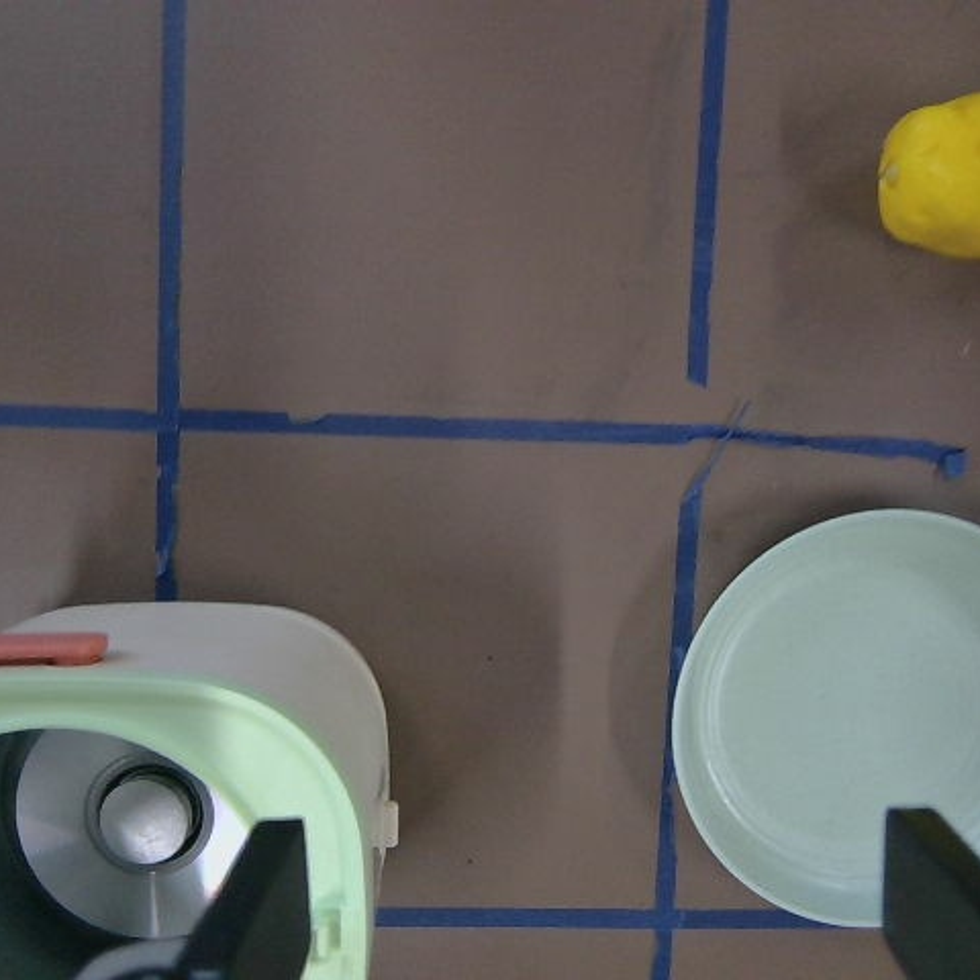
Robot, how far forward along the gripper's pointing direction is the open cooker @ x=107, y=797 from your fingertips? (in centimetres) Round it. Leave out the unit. 23
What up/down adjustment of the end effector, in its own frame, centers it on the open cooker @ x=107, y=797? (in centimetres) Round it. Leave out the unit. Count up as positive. -9
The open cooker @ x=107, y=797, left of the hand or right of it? left
